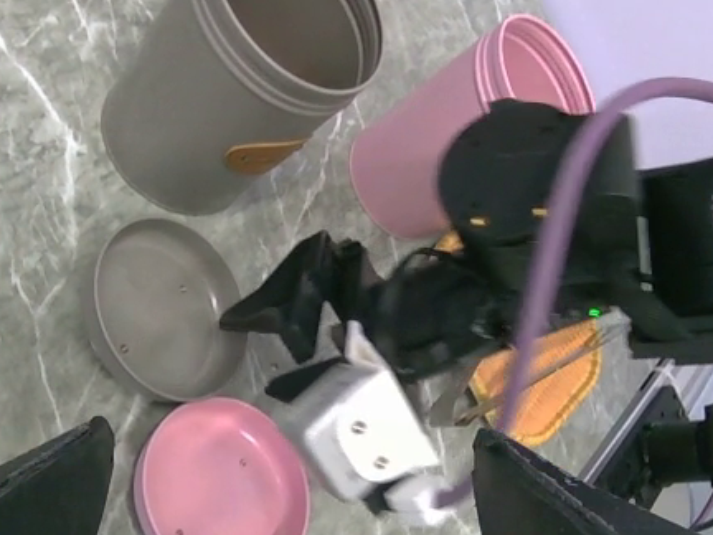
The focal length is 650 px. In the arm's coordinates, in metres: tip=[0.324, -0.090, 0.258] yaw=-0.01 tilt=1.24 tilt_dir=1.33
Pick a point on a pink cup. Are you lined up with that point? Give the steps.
Pink cup: at (522, 61)
Where the gripper would land if lowered straight down: (54, 502)
Gap right in the image ≈ 0.262 m
Gap up in the image ≈ 0.328 m
Image right, in the arm's axes = (cos(yaw), sin(yaw)) = (cos(-0.01), sin(-0.01)) = (1.000, -0.010)
Image up, in the arm's axes = (-sin(yaw), cos(yaw)) = (0.010, 1.000)
Move = gap right × image right + gap up × image up = 0.262 × (1.000, -0.010) + 0.328 × (0.010, 1.000) = (0.265, 0.325) m
Target = tip + move = (0.324, -0.090) + (0.265, 0.325) = (0.589, 0.235) m
Distance to move = √(0.265² + 0.325²) = 0.419 m
Lined up (within 0.02 m)? 0.419 ≥ 0.02, so no
